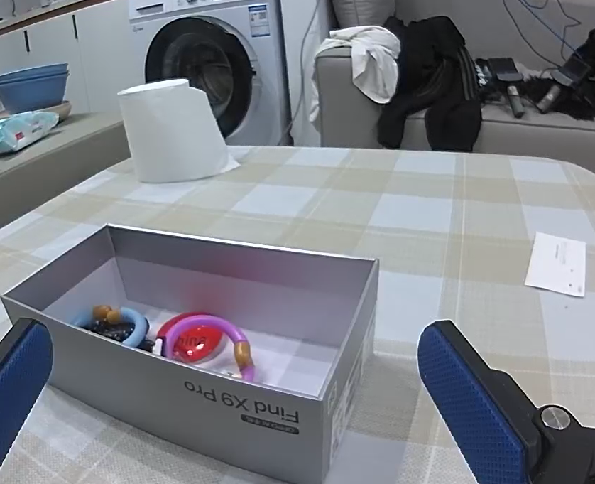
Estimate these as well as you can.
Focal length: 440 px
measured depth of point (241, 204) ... 45.6 cm
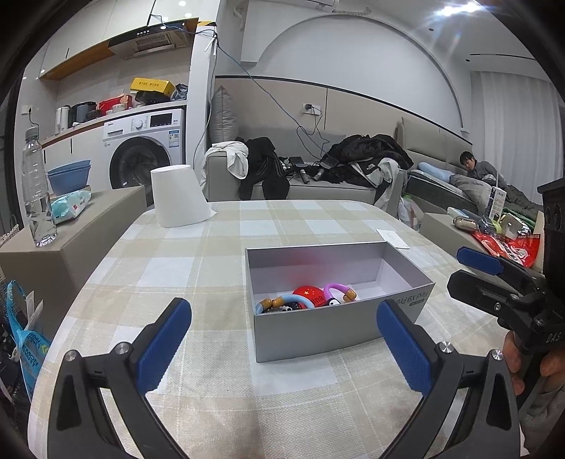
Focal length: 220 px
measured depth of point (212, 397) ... 13.3 cm
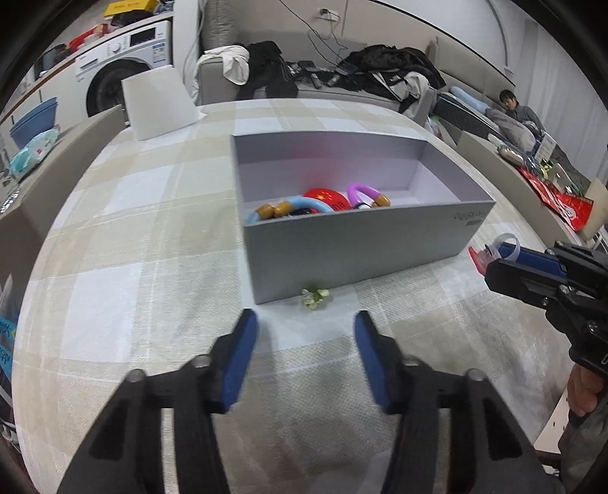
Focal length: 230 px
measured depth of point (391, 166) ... 19.9 cm
